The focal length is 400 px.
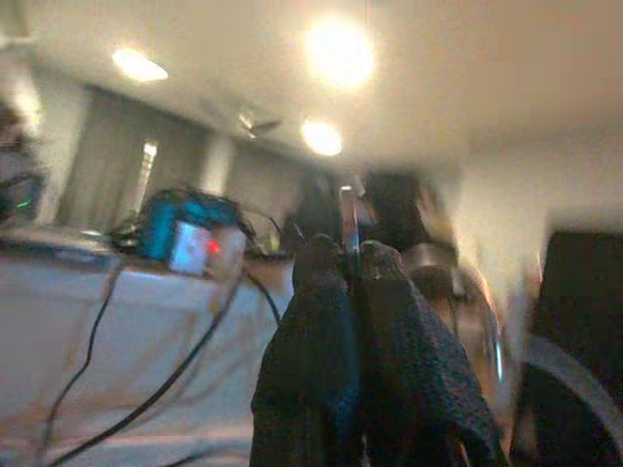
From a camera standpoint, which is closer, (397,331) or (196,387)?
(397,331)

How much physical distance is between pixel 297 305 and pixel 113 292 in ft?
1.350

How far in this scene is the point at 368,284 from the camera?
0.249 feet

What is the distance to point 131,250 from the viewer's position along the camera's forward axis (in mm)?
487

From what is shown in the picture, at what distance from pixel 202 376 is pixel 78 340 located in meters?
0.151

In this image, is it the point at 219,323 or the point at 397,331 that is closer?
the point at 397,331

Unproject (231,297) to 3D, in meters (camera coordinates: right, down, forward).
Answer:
(-0.101, 0.077, 0.489)

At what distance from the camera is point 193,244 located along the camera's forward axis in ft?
1.702

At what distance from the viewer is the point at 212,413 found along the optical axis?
1.676 feet

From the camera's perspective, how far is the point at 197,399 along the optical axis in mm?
494

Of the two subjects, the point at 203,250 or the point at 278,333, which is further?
the point at 203,250

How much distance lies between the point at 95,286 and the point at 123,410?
14.7 centimetres

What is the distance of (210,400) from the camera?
0.505m

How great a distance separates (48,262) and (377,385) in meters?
0.421

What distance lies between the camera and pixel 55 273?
390 mm

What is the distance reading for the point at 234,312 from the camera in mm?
497

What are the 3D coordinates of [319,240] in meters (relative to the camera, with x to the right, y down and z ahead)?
(0.002, 0.001, 0.096)
